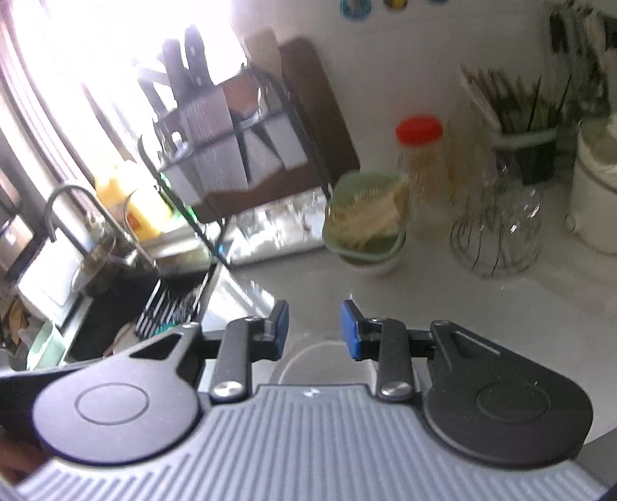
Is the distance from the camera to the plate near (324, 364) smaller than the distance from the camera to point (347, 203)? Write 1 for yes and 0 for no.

1

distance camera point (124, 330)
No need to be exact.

0.85 metres.

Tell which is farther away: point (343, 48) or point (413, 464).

Point (343, 48).

